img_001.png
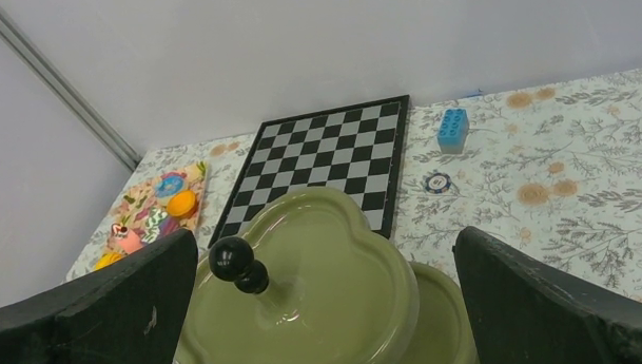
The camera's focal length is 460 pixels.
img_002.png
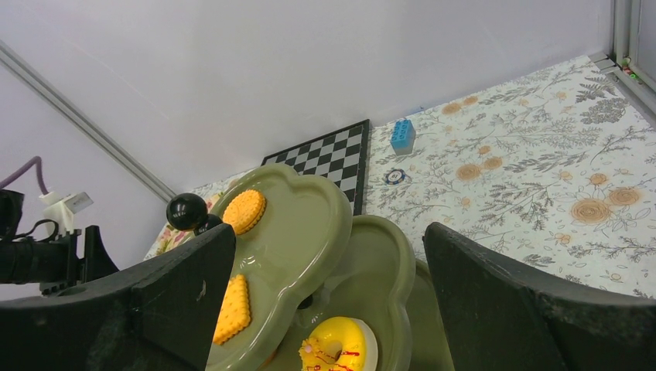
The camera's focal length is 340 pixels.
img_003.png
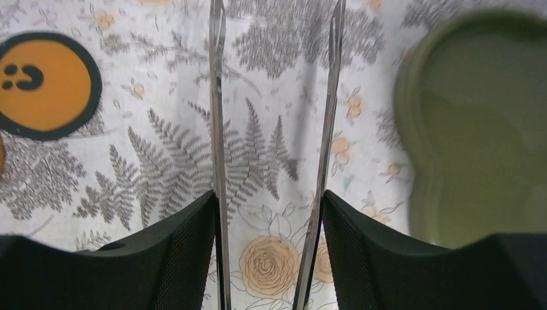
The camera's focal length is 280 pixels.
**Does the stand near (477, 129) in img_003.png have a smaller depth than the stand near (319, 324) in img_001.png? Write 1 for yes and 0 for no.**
1

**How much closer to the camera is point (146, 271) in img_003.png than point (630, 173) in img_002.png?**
36.6 cm

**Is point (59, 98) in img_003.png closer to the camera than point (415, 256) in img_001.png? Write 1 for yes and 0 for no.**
1

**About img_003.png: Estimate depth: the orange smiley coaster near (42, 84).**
roughly 20.4 cm

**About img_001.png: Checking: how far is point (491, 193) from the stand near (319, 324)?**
roughly 41.1 cm

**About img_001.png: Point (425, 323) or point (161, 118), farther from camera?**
point (161, 118)

